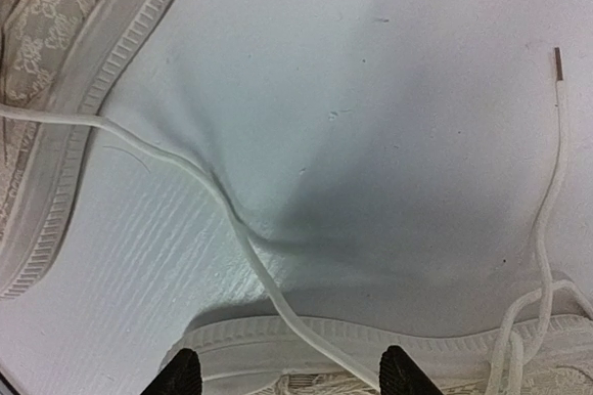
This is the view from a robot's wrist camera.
hmm, the shoe near column 79, row 3... left of my hand or right?
Left
How much up-down offset separates the shoe near column 79, row 3 from the TCP's approach line in the tool frame? Use centimeters.
Up: 10.5 centimetres
How much more forward travel do the fingers need to be level with the shoe near column 79, row 3? Use centimeters.
Approx. 8.1 centimetres
